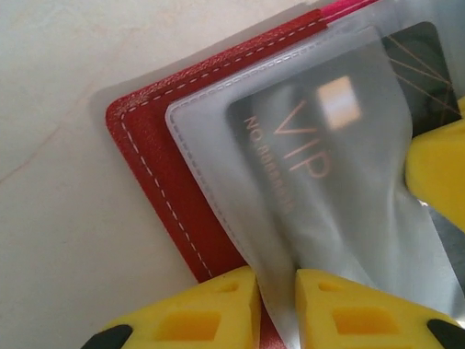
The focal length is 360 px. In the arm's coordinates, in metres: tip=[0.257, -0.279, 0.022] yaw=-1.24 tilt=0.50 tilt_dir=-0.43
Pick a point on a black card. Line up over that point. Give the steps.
Black card: at (319, 142)
Spot straight below the gripper: (279, 285)
Gap right in the picture ≈ 0.010 m
Gap up in the picture ≈ 0.037 m
Picture right, in the arm's axes = (cos(yaw), sin(yaw)) = (cos(-1.24), sin(-1.24)) = (0.325, -0.946)
Picture up, in the arm's axes = (-sin(yaw), cos(yaw)) = (0.946, 0.325)
Move = gap right × picture right + gap up × picture up = 0.010 × (0.325, -0.946) + 0.037 × (0.946, 0.325) = (0.038, 0.003) m
Goal = tip + move = (0.257, -0.279) + (0.038, 0.003) = (0.295, -0.276) m
Length of the move = √(0.038² + 0.003²) = 0.038 m
Lined up before the move (within 0.02 m)? 0.038 ≥ 0.02, so no
